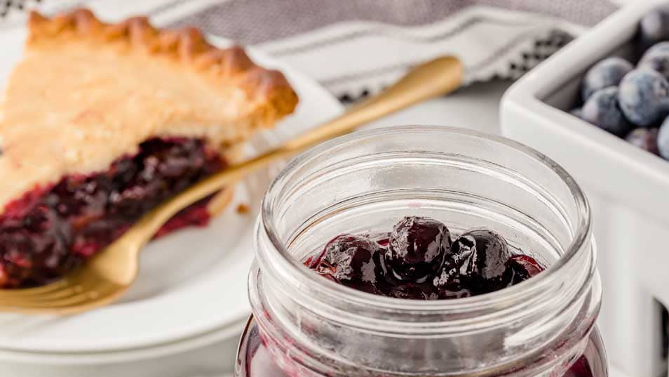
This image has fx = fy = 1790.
Determine the distance from the jar rim at (428, 305) to the fork handle at (341, 125).
[A] 62.6 centimetres
[B] 28.7 centimetres
Answer: B
The fork handle or the jar rim: which one is farther away from the camera?
[A] the fork handle
[B] the jar rim
Answer: A
In this picture, how far from the camera is the spot at pixel (604, 82)?
[A] 26.3 centimetres
[B] 38.0 centimetres
[C] 55.1 centimetres
Answer: C
